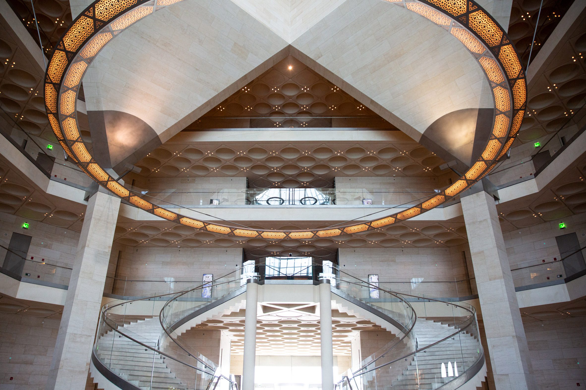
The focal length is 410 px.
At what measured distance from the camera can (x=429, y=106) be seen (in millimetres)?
16312

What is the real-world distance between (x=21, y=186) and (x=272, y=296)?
10683 millimetres

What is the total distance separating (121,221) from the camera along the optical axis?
1919 cm

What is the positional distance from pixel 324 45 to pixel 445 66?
5.08 meters

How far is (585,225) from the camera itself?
1736 cm

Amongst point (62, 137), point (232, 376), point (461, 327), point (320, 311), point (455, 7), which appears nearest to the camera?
point (455, 7)

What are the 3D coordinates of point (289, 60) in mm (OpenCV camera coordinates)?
(-150, -6526, 19703)

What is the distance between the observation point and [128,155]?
1620cm

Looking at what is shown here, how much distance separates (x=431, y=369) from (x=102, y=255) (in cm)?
1177

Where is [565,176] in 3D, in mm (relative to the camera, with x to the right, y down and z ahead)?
(9646, -672, 14477)

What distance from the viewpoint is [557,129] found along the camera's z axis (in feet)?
60.6

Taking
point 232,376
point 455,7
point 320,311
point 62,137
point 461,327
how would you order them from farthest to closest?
point 232,376, point 320,311, point 461,327, point 62,137, point 455,7

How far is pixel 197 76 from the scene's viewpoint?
17031 millimetres

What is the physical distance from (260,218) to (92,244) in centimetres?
760

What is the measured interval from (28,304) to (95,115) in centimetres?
786

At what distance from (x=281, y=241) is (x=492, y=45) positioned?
15.9 meters

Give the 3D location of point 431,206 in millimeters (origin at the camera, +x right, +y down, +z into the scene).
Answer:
(4630, 395, 13680)

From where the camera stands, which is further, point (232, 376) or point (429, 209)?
point (232, 376)

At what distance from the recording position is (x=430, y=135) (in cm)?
1667

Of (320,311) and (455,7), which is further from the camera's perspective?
(320,311)

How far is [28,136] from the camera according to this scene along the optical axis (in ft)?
54.3

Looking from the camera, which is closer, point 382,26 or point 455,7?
point 455,7

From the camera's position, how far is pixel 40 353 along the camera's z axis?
1795 centimetres
